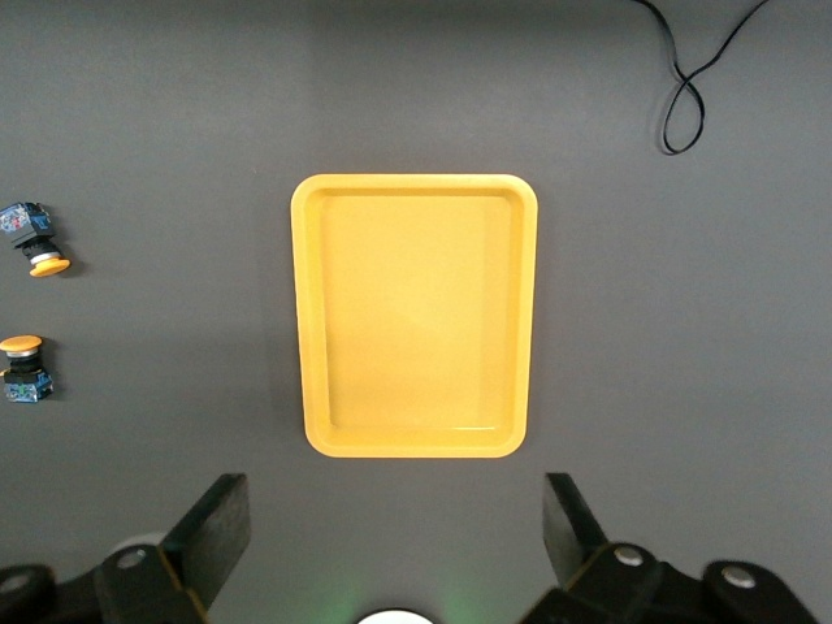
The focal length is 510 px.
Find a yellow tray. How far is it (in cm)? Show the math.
Position in the image: (414, 265)
Endpoints: (414, 174), (414, 456)
Size in pixels = 456 − 174 = 282 px
Physical size ≈ 33.2 cm
Depth = focal length × physical size ÷ size in pixels = 510 × 33.2 ÷ 282 = 60.0 cm
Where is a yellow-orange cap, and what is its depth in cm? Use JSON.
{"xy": [53, 265], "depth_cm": 56.6}
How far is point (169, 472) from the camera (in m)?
0.65
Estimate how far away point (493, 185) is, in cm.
53.6
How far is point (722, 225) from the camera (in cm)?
56.5
